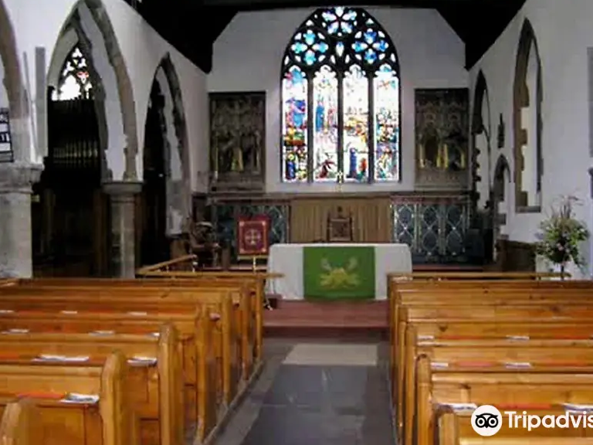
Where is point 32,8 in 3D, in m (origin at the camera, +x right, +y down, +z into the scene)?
(-2.64, -2.14, 7.88)

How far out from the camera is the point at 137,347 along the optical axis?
3.62 metres

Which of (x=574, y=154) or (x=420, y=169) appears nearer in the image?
(x=574, y=154)

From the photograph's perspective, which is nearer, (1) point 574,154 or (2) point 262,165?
(1) point 574,154

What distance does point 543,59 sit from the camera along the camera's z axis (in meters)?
10.3

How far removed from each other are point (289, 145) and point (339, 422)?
1183 cm

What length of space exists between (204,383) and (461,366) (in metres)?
1.79

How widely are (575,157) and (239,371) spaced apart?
4.82m

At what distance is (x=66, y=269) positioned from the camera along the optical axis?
1158 centimetres

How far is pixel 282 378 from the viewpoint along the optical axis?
664 cm

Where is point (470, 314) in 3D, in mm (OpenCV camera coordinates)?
(1045, 549, 4725)

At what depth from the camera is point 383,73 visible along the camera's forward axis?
16595mm

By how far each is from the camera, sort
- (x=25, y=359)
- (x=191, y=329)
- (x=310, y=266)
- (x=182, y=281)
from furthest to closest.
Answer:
(x=310, y=266) → (x=182, y=281) → (x=191, y=329) → (x=25, y=359)

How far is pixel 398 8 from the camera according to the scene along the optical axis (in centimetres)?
1630

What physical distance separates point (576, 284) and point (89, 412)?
4.67m

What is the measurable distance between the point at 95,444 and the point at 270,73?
46.4 feet

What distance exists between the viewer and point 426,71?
1628 centimetres

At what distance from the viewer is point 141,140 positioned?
11449 mm

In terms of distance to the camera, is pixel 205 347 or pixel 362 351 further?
pixel 362 351

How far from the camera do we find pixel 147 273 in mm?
8485

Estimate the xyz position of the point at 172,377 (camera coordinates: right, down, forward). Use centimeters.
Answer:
(-58, 72, 366)

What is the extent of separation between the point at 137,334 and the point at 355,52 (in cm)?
1343

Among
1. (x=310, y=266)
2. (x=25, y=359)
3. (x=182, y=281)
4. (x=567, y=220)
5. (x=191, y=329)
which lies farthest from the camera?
(x=310, y=266)
